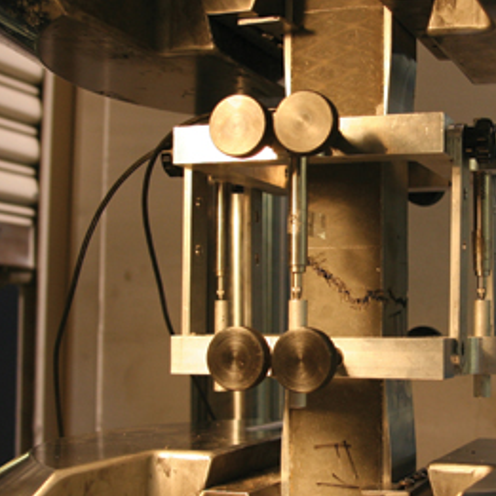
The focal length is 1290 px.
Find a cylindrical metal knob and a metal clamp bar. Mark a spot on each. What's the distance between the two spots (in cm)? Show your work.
Cylindrical metal knob: at (305, 360), depth ≈ 86.0 cm
Metal clamp bar: at (377, 358), depth ≈ 87.9 cm
Difference in the image plane ≈ 4.8 cm
Depth difference = 87.9 − 86.0 = 1.9 cm
Straight-line distance = √(difference in the image plane² + depth difference²) = √(4.8² + 1.9²) = 5.2 cm
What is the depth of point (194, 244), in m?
0.988
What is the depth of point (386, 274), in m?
0.970
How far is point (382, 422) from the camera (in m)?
0.951
